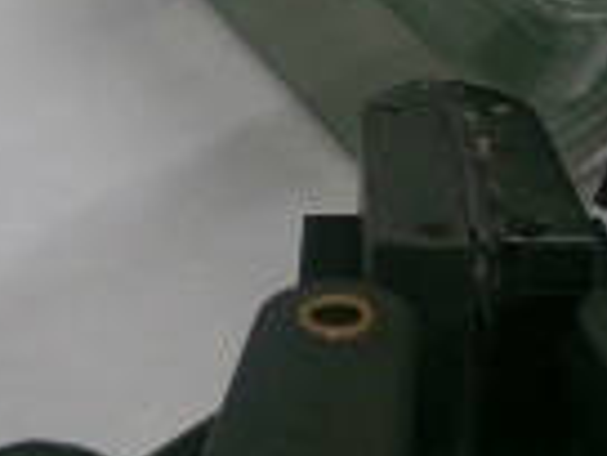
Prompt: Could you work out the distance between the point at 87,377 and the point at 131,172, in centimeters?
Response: 2.9cm

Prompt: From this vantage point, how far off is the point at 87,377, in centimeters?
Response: 11.4cm, roughly.

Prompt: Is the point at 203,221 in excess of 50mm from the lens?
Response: yes

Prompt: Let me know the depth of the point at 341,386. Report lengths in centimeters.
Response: Approximately 6.5cm.

